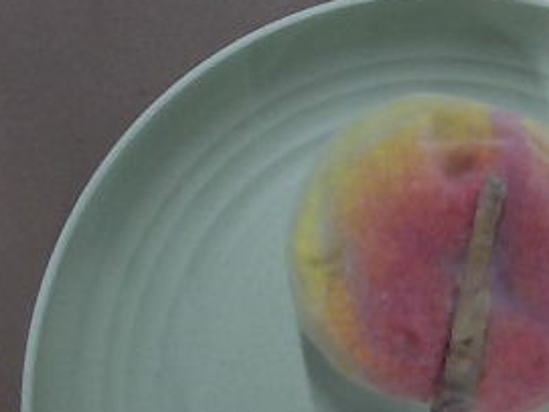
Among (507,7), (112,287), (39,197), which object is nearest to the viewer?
(507,7)

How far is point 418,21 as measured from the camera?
10.21 inches

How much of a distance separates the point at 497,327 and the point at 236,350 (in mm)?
94

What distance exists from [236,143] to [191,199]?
21 mm

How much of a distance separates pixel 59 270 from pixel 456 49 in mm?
128

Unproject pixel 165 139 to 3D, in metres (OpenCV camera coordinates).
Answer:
(-0.031, -0.019, 0.264)

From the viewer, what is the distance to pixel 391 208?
20.8 centimetres

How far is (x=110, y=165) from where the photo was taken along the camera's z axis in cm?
25.9

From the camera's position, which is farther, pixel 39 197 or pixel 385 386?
pixel 39 197

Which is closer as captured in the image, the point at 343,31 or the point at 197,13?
the point at 343,31

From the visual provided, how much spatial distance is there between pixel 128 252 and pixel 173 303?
0.020m

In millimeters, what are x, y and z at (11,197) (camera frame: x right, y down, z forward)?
(-81, -3, 294)

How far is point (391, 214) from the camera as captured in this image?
20.8 cm

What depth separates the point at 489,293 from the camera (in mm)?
210

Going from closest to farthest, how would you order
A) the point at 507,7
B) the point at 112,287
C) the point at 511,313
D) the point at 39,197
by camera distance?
the point at 511,313 → the point at 507,7 → the point at 112,287 → the point at 39,197

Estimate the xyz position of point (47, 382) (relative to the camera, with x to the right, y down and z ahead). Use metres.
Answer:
(-0.062, 0.048, 0.265)

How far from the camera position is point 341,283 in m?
0.214

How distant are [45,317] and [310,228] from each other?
0.282ft

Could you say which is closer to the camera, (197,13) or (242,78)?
(242,78)

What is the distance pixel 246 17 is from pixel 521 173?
114 mm

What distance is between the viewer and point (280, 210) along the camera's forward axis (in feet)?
0.921

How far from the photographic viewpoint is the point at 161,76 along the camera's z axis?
0.950 ft

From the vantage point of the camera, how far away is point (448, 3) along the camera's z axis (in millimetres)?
253
